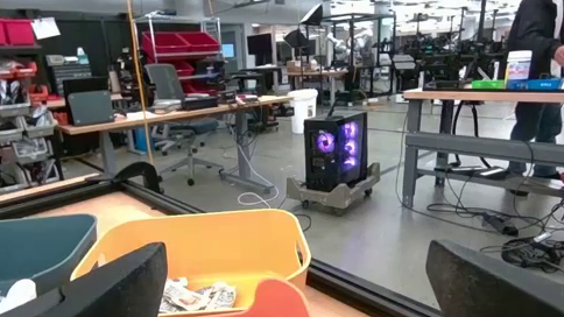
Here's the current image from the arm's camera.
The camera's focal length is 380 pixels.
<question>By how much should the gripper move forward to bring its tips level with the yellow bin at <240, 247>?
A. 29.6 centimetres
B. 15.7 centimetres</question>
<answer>A</answer>
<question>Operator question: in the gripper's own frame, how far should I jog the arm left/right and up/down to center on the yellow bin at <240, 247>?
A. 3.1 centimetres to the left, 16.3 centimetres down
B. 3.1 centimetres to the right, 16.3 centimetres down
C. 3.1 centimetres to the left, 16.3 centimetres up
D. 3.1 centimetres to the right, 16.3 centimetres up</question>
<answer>A</answer>
